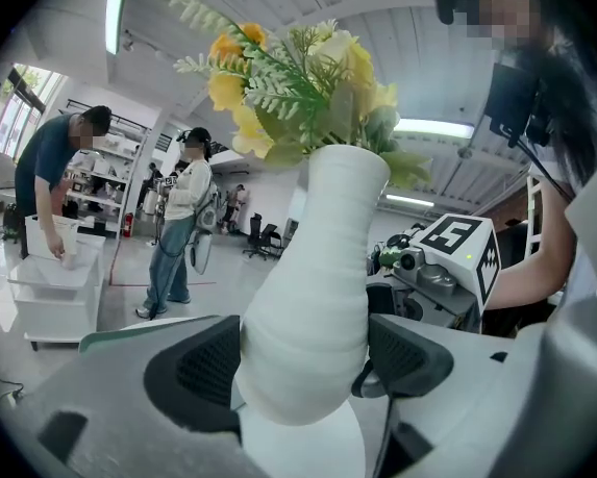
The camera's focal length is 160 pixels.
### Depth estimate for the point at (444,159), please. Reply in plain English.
The point at (444,159) appears at a camera distance of 195 centimeters.

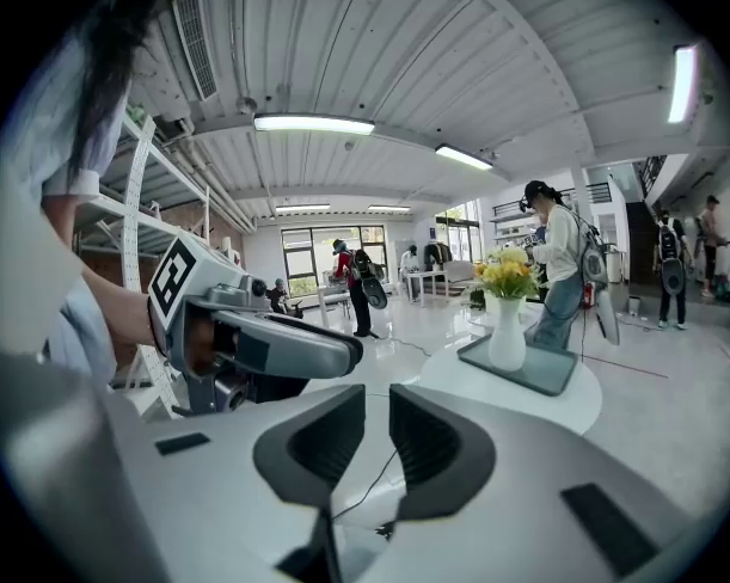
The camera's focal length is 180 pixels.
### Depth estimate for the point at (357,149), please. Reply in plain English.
The point at (357,149) appears at a camera distance of 238 centimeters.

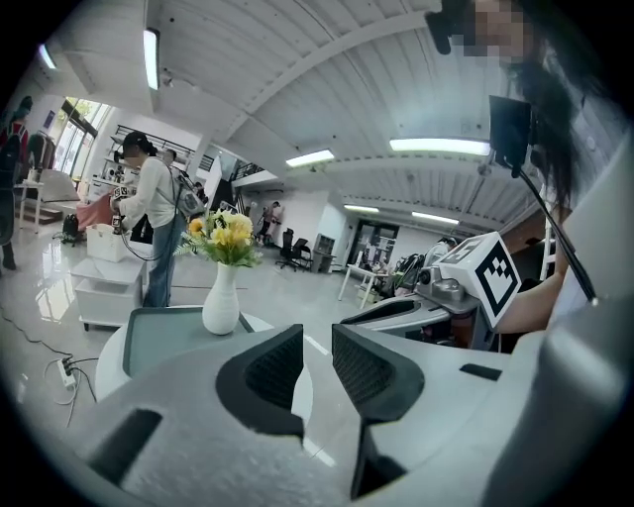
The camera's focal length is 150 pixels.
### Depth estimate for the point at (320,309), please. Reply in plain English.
The point at (320,309) appears at a camera distance of 236 centimeters.

